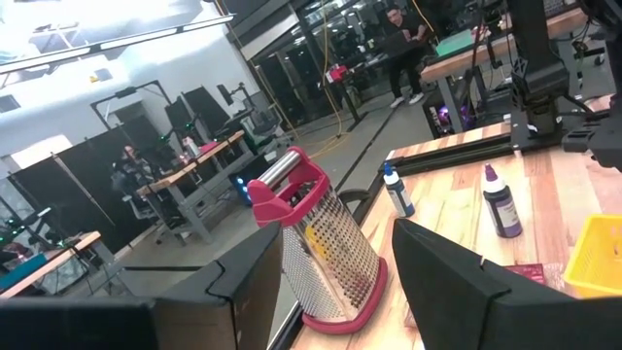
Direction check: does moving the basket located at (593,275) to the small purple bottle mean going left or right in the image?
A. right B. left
B. left
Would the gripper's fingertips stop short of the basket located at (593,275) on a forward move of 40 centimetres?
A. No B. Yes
A. No
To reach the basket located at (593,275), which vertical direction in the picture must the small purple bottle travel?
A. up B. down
B. down
